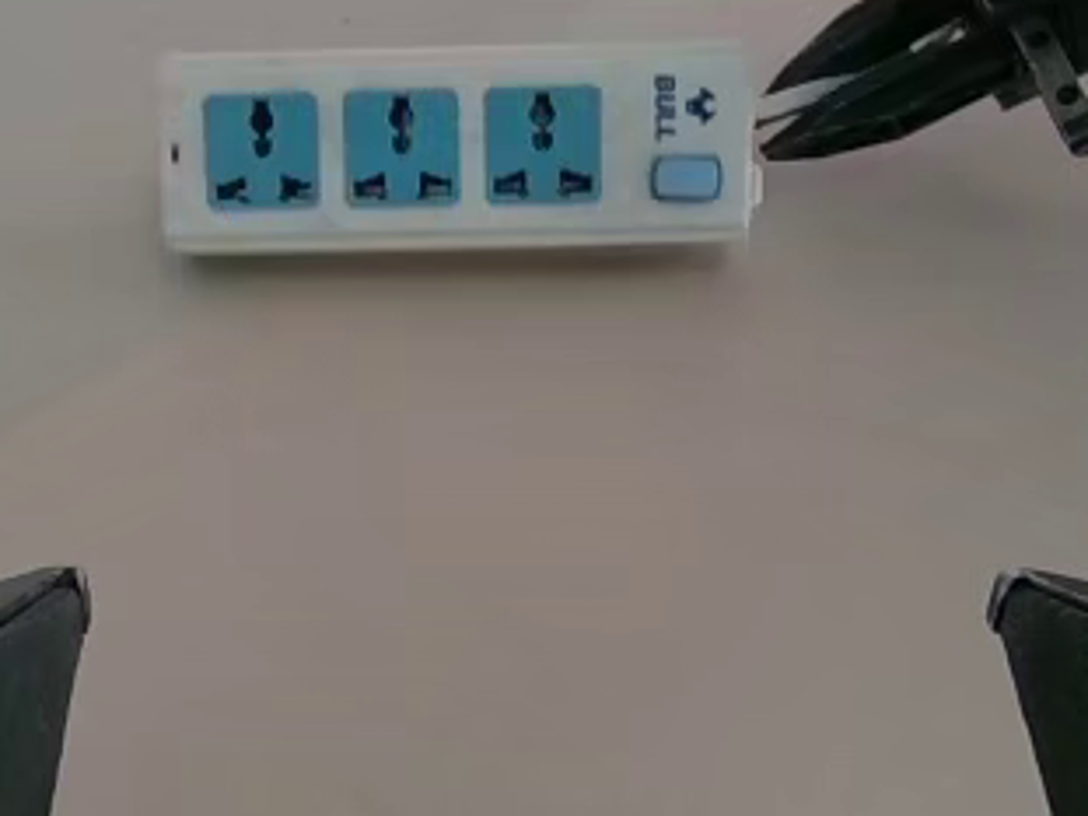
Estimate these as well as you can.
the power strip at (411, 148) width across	5.3 cm.
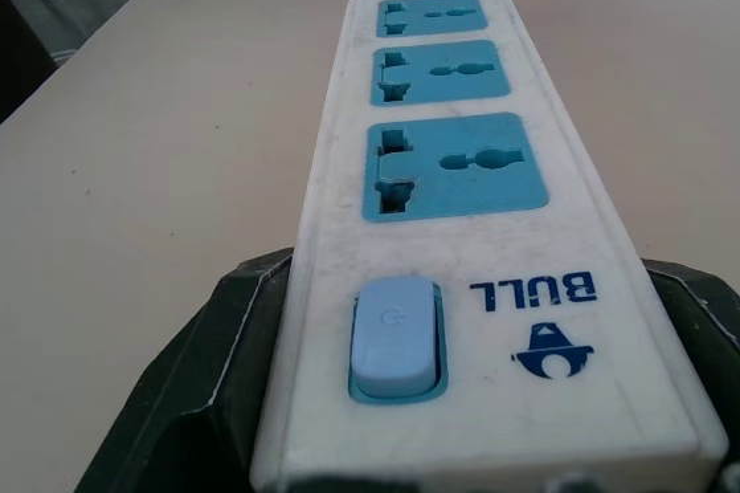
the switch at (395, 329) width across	1.1 cm.
